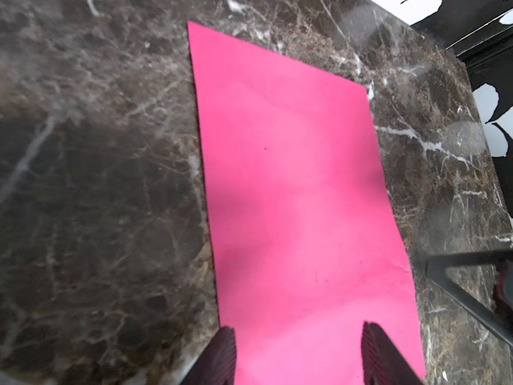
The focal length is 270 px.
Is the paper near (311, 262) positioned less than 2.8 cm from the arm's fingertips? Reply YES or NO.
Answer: NO.
